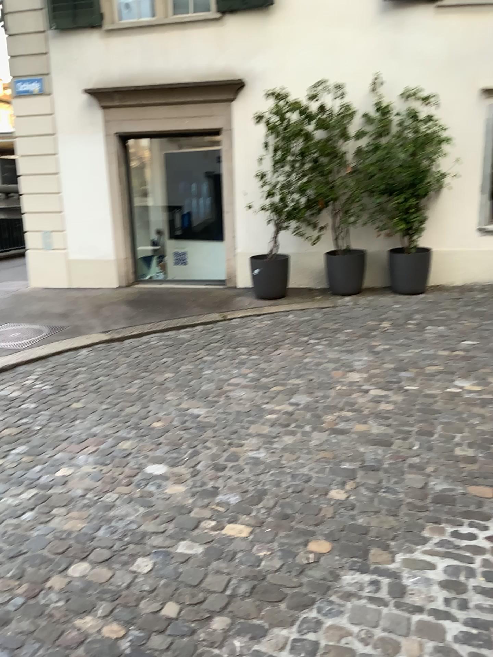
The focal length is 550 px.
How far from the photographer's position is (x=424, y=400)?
3748 millimetres

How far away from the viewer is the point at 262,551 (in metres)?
2.30

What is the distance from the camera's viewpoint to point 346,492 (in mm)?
2686

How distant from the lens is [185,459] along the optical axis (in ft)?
10.3

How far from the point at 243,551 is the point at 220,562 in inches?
4.4

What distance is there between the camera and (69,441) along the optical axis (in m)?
3.48

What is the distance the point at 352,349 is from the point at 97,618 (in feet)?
11.2

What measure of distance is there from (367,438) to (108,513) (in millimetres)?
1518

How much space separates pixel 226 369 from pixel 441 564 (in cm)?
269

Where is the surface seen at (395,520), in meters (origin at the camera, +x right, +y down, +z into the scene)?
(0.66, 0.87, 2.45)

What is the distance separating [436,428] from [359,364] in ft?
4.19

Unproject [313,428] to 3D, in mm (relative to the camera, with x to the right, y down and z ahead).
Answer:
(411, 638, 3422)

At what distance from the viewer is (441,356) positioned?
462 cm

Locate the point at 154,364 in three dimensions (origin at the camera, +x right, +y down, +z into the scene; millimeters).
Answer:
(-830, 336, 4863)

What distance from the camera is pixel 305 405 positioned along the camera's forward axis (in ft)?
12.4

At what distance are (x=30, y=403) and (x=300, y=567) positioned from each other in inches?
109

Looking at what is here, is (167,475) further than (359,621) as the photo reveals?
Yes

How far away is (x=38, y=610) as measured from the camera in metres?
2.07

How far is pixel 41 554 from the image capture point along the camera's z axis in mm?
2391
